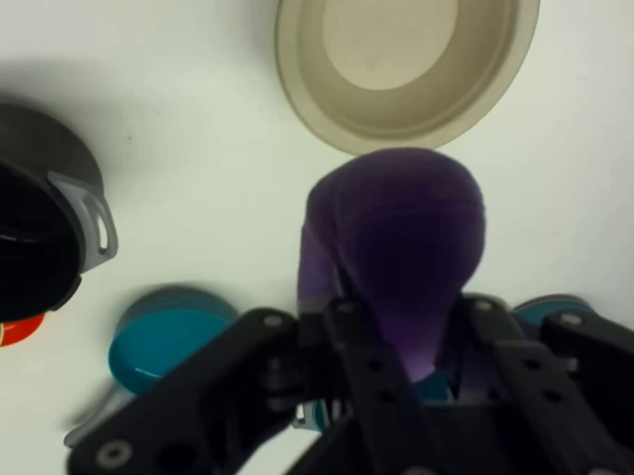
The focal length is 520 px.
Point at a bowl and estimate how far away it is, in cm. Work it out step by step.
Location: (402, 37)
Endpoints: (277, 59), (523, 59)
Span in the image = 523 - 277 = 246 px
Physical span ~ 15.2 cm
Distance = focal length * physical span / span in the image = 520 * 15.2 / 246 = 32.1 cm
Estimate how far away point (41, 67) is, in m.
0.32
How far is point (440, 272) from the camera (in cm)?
13.1
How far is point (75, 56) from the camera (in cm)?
31.7
